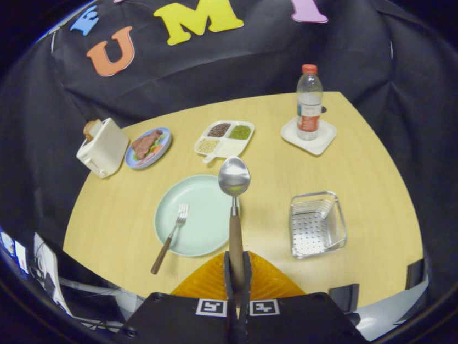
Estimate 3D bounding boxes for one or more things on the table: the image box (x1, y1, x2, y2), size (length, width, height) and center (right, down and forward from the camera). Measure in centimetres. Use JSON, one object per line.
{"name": "clear rectangular basket", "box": [289, 191, 347, 258], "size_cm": [14.5, 10.9, 5.4], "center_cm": [16.1, 9.8, 27.9]}

